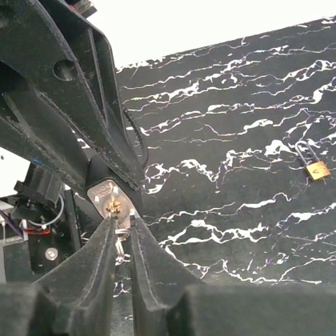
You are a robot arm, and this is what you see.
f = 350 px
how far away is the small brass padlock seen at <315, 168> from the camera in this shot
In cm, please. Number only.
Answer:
59.6
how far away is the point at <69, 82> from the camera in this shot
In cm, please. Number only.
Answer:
12.6
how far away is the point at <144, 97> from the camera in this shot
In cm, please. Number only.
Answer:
66.5
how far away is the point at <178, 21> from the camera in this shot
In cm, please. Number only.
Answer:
70.0
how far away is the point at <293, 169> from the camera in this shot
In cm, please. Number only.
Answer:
60.0
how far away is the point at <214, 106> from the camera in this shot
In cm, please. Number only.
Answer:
65.6
